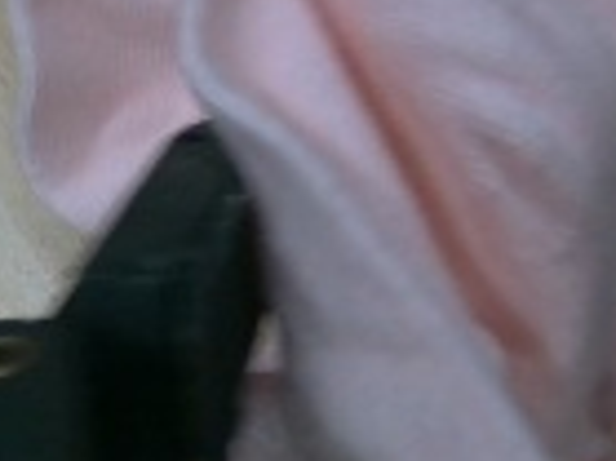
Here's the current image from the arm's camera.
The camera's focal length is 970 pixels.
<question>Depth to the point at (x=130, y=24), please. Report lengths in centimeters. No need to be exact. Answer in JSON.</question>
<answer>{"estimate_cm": 13}</answer>
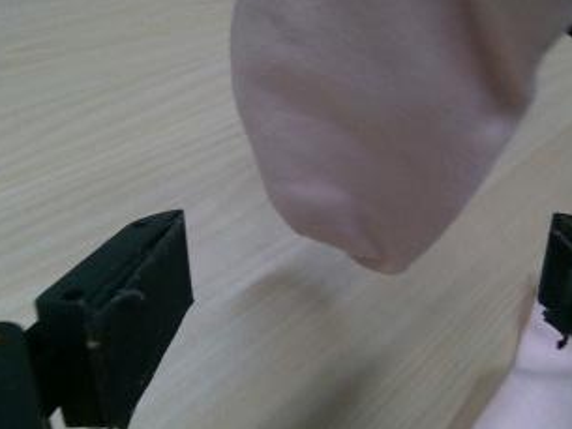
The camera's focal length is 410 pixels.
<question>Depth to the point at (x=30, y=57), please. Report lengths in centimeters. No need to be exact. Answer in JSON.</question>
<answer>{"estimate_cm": 26}</answer>
